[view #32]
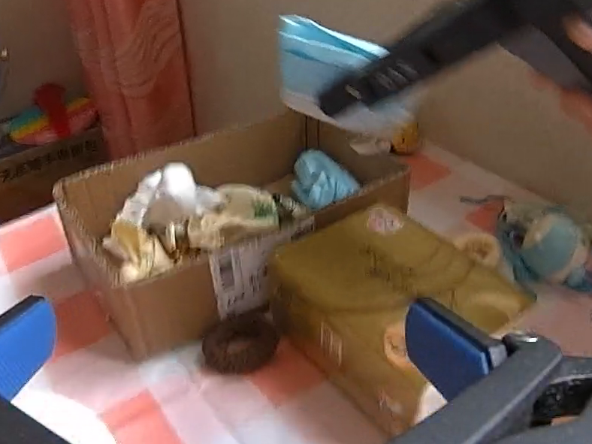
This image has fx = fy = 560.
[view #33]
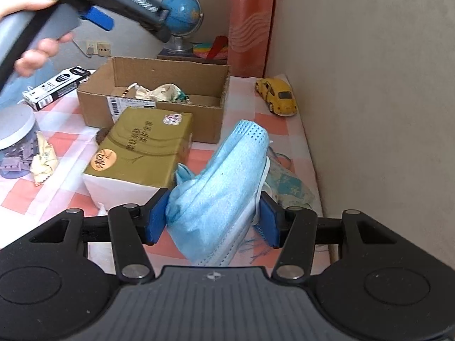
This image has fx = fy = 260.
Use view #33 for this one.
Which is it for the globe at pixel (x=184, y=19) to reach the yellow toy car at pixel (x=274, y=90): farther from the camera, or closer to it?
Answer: Closer.
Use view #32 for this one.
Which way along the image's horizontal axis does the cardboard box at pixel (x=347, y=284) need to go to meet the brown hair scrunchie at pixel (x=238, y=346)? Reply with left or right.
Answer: Left.
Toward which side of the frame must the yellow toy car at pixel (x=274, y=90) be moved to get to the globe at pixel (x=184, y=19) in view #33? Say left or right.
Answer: Left.
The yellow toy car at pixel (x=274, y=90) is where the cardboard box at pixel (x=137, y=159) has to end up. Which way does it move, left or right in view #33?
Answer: Right.
